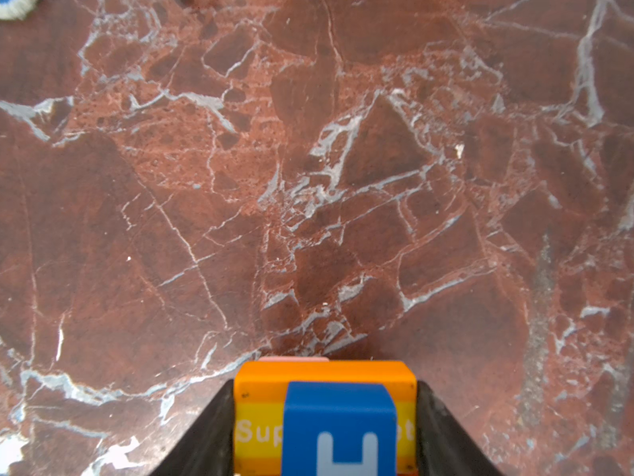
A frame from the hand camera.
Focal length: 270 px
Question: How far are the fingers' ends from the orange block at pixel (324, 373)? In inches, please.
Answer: About 0.4 inches straight-line.

